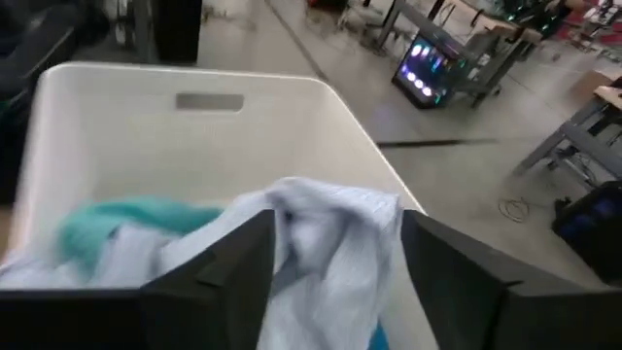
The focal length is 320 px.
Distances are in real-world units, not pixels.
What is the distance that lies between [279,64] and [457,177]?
175.3cm

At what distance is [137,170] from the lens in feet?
1.20

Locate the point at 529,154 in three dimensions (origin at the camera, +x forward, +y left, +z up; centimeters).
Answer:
(305.7, -216.2, 19.7)

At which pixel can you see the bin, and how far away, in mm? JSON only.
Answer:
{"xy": [146, 126], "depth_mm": 337}

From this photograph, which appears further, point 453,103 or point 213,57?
point 453,103

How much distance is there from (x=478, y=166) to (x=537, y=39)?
1494mm

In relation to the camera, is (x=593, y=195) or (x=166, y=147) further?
(x=593, y=195)

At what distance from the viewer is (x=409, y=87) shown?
10.328ft

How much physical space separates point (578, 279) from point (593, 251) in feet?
1.19

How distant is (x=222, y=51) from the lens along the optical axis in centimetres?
261.9

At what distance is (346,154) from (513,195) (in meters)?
2.63

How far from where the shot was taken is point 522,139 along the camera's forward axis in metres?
3.24

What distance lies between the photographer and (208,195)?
44.2 centimetres

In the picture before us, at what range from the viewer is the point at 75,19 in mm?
376

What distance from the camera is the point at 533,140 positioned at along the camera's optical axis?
3299 mm

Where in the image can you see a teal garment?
(136,219)

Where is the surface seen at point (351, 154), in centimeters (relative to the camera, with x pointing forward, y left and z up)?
(36.3, -4.9, 2.3)

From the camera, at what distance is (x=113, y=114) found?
315 millimetres
